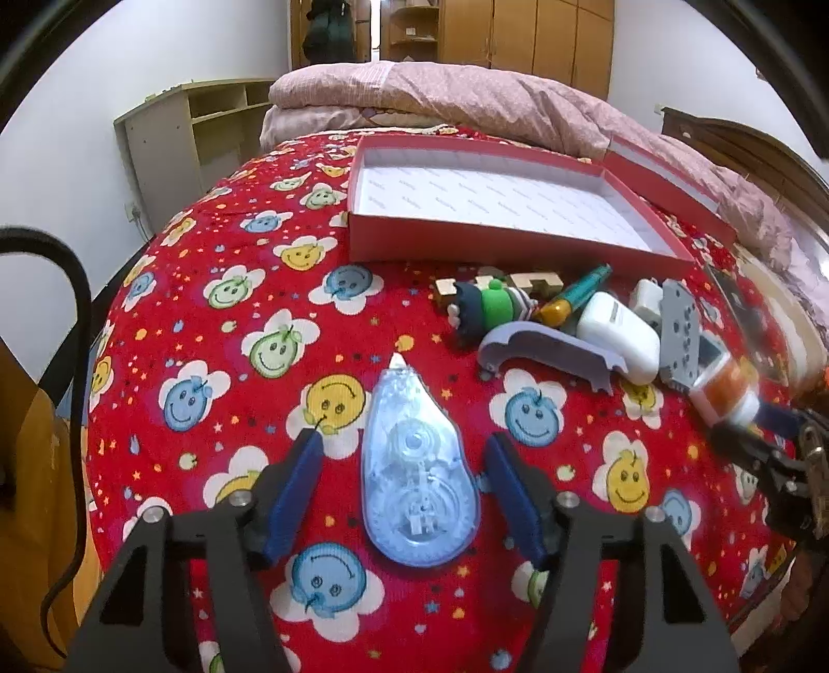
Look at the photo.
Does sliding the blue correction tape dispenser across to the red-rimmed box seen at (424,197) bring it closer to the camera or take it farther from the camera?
farther
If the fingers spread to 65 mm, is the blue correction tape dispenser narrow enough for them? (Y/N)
Y.
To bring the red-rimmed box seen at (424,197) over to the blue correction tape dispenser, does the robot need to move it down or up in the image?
down
